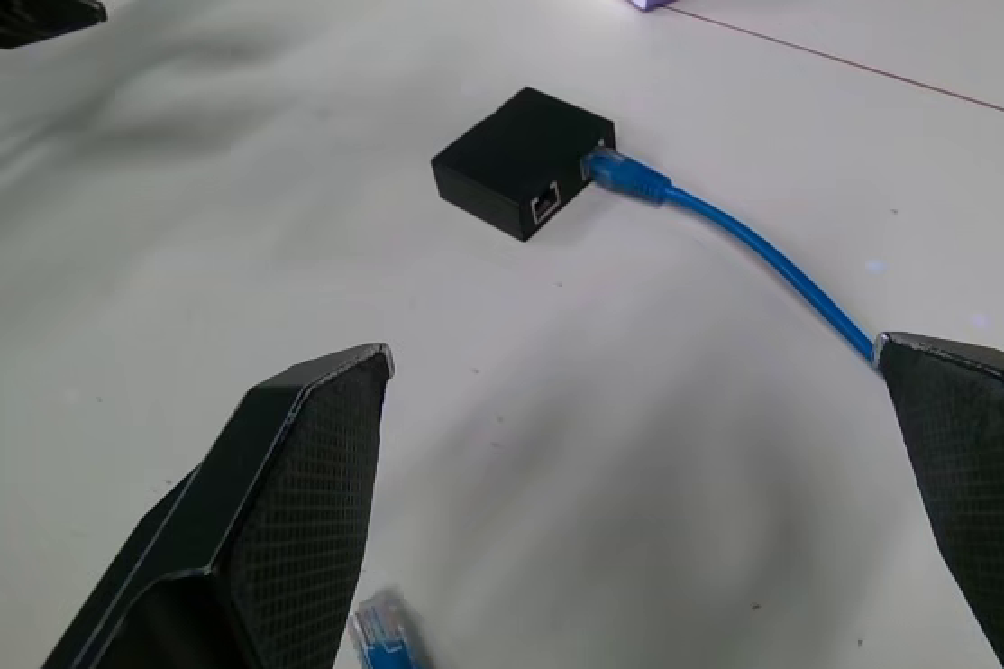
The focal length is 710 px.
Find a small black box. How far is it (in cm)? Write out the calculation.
Pixel: (511, 172)
Endpoints: (467, 209), (581, 110)
Apparent size = √((581 − 467)² + (209 − 110)²) = 151 px
Actual size ≈ 5.7 cm
Depth = focal length × actual size / apparent size = 710 × 5.7 / 151 = 26.8 cm
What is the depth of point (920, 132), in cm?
25.9
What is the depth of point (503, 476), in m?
0.19
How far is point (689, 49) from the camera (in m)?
0.31
